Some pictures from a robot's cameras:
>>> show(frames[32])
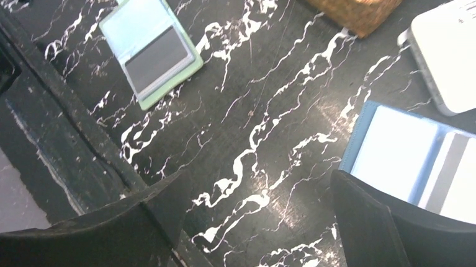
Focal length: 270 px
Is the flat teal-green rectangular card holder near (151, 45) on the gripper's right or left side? left
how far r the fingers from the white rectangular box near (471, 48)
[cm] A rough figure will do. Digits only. 25
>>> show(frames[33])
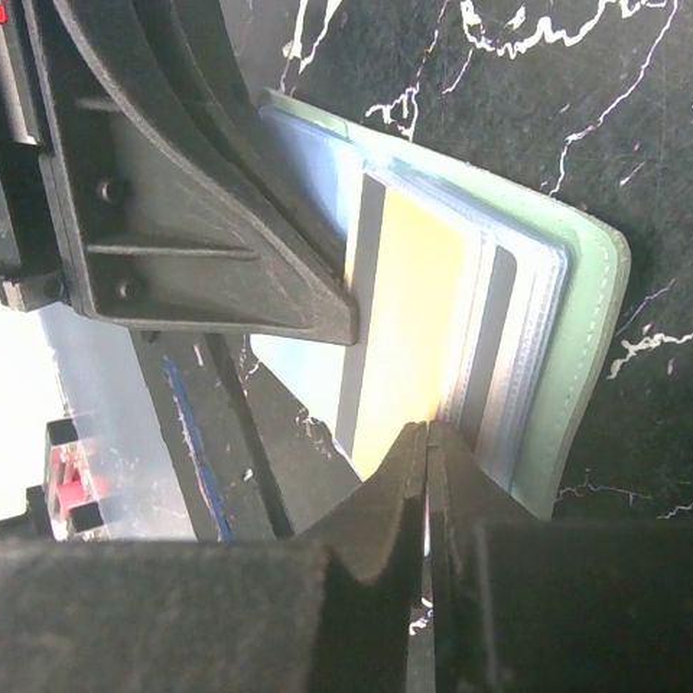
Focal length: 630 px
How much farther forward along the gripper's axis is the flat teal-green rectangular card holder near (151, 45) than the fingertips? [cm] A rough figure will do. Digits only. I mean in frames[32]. 24
